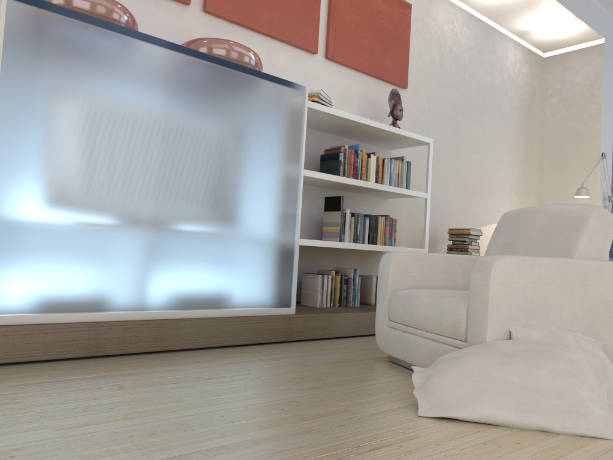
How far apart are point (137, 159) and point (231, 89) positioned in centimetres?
69

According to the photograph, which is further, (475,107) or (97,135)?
(475,107)

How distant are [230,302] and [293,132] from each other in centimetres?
108

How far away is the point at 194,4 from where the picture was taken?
138 inches

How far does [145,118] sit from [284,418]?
1.62 meters

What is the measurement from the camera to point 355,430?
1.63 metres

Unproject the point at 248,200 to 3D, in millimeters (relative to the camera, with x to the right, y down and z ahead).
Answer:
(-328, -167, 2985)

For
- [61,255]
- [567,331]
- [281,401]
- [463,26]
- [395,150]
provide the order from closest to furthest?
[281,401] < [567,331] < [61,255] < [395,150] < [463,26]

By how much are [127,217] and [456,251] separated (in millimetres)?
3329

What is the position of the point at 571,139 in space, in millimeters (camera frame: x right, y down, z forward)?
(3182, -1080, 6362)

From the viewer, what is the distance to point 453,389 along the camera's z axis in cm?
184

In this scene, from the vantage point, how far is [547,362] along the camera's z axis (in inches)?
73.9

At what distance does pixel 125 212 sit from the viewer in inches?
99.6

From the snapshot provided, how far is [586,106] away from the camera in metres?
6.26

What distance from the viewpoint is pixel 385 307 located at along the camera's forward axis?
279 centimetres

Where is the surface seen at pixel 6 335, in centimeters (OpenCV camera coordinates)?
(-123, 43, 218)

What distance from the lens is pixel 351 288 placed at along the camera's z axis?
12.8 feet

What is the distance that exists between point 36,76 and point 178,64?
688 mm

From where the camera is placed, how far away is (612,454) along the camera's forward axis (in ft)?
5.11

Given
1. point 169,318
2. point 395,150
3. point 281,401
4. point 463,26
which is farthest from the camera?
point 463,26

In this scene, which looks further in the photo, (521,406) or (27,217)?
(27,217)

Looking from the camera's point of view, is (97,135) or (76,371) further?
(97,135)

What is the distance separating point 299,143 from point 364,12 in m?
1.93
